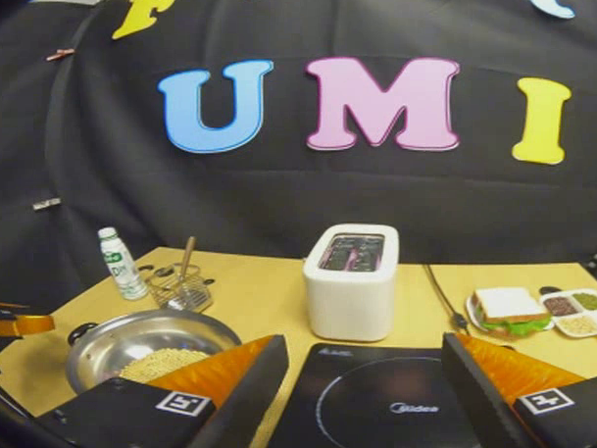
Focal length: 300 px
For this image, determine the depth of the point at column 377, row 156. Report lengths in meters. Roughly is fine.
It's about 0.67 meters away.
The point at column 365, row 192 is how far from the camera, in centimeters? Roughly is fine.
71 centimeters, roughly.
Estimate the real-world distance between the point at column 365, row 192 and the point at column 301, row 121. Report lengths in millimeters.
Around 257 millimeters, point to point.
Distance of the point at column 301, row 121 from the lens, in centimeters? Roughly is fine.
It's about 69 centimeters away.
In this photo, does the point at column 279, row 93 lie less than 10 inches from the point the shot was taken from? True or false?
False.
